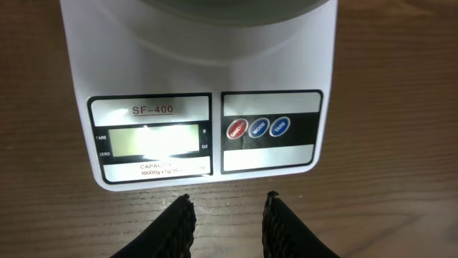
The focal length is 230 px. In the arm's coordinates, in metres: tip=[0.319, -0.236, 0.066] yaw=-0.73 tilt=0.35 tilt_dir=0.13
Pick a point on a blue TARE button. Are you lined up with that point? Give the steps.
Blue TARE button: pixel (280, 125)
Spot straight below the gripper: (208, 163)
Gap right in the image ~ 0.047 m
Gap up in the image ~ 0.025 m
Image right, in the arm's axes = (cos(yaw), sin(yaw)) = (cos(-0.73), sin(-0.73)) = (0.745, -0.667)
Image up, in the arm's axes = (-sin(yaw), cos(yaw)) = (0.667, 0.745)
Move = gap right * image right + gap up * image up = 0.047 * (0.745, -0.667) + 0.025 * (0.667, 0.745) = (0.052, -0.013) m
Target = tip + move = (0.319, -0.236) + (0.052, -0.013) = (0.371, -0.249) m
Distance to move = sqrt(0.052**2 + (-0.013)**2) = 0.054 m
Lined up (within 0.02 m)? 0.054 >= 0.02, so no
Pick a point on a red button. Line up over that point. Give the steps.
Red button: pixel (237, 128)
Spot straight below the gripper: (208, 163)
Gap right in the image ~ 0.018 m
Gap up in the image ~ 0.023 m
Image right, in the arm's axes = (cos(yaw), sin(yaw)) = (cos(-0.73), sin(-0.73)) = (0.745, -0.667)
Image up, in the arm's axes = (-sin(yaw), cos(yaw)) = (0.667, 0.745)
Move = gap right * image right + gap up * image up = 0.018 * (0.745, -0.667) + 0.023 * (0.667, 0.745) = (0.029, 0.005) m
Target = tip + move = (0.319, -0.236) + (0.029, 0.005) = (0.348, -0.231) m
Distance to move = sqrt(0.029**2 + 0.005**2) = 0.029 m
Lined up before moving (within 0.02 m)? 0.029 >= 0.02, so no
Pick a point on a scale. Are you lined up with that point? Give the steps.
Scale: pixel (202, 72)
Spot straight below the gripper: (208, 163)
Gap right in the image ~ -0.004 m
Gap up in the image ~ 0.057 m
Image right, in the arm's axes = (cos(yaw), sin(yaw)) = (cos(-0.73), sin(-0.73)) = (0.745, -0.667)
Image up, in the arm's axes = (-sin(yaw), cos(yaw)) = (0.667, 0.745)
Move = gap right * image right + gap up * image up = -0.004 * (0.745, -0.667) + 0.057 * (0.667, 0.745) = (0.035, 0.045) m
Target = tip + move = (0.319, -0.236) + (0.035, 0.045) = (0.354, -0.191) m
Distance to move = sqrt(0.035**2 + 0.045**2) = 0.057 m
Lined up (within 0.02 m)? 0.057 >= 0.02, so no
